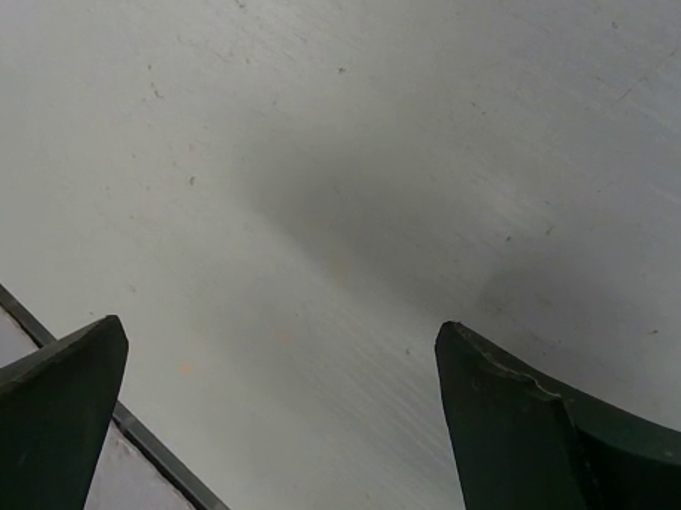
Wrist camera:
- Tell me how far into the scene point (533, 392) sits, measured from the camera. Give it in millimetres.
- 100 mm
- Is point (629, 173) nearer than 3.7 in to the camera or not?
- No
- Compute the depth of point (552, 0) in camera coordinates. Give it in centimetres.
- 13.2 cm
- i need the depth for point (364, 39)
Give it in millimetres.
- 157 mm
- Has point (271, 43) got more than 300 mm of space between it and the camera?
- No
